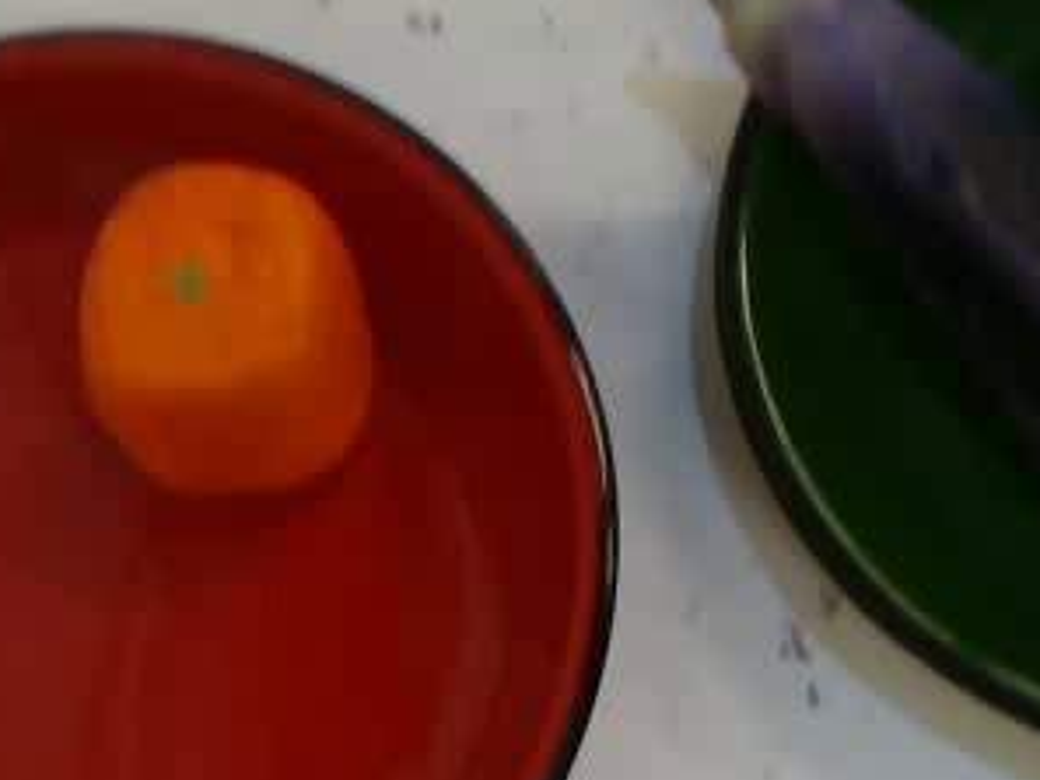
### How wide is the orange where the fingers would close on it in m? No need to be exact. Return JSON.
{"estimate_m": 0.06}

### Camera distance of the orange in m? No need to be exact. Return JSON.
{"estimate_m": 0.43}

